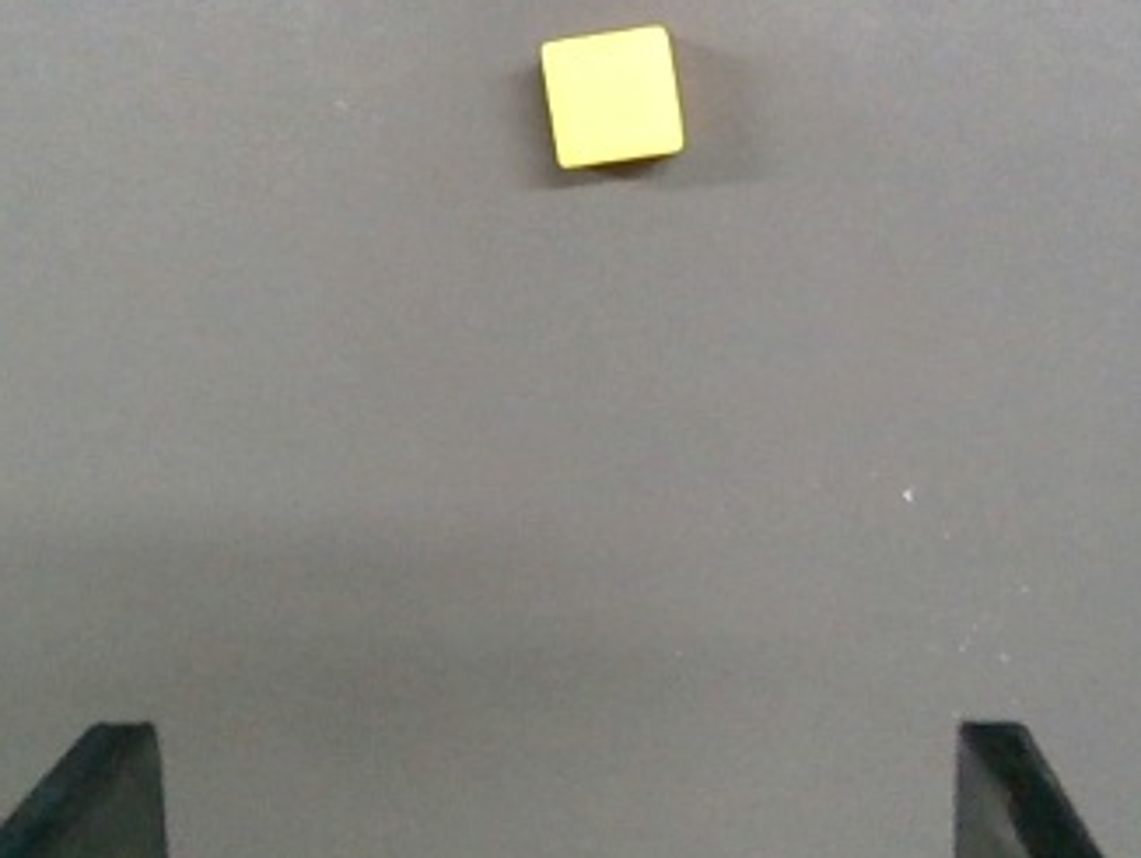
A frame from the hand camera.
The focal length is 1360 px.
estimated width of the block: 2.1 inches
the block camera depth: 21.3 inches
